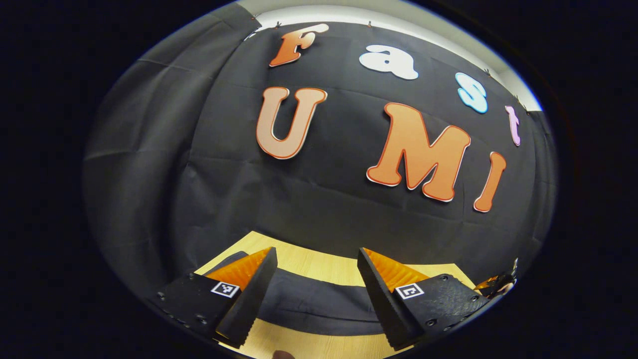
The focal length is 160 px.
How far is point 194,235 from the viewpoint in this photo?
23.26 inches

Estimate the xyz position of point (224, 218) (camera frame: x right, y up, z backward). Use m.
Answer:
(-0.473, -0.203, -0.684)

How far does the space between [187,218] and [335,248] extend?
0.734m

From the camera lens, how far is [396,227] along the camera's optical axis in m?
0.553

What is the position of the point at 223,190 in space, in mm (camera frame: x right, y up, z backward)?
(-454, -44, -665)

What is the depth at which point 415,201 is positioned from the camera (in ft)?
1.664

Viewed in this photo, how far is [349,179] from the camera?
1.780 feet

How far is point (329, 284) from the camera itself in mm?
421

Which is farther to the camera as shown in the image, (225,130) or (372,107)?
(225,130)

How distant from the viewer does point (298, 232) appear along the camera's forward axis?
2.168 feet

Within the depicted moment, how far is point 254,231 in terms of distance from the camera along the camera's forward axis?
0.727m

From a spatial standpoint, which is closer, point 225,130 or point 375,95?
point 375,95

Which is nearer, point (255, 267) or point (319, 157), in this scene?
point (255, 267)

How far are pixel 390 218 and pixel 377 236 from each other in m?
0.106

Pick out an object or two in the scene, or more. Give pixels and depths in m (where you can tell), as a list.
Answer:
- jeans (314,303)
- table (319,267): 0.561 m

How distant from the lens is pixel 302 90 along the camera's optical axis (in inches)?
18.93

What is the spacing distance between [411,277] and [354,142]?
19.09 inches

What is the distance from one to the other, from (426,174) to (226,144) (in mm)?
815
